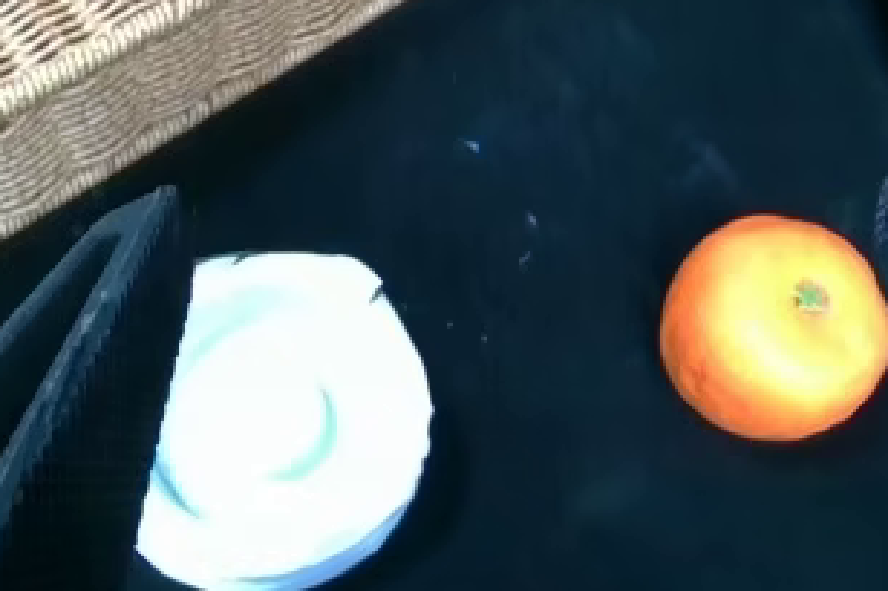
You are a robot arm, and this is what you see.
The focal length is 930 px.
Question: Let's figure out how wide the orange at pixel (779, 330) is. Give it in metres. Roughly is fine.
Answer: Roughly 0.07 m.

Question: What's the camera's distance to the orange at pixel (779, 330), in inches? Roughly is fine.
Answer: Somewhere near 11 in.

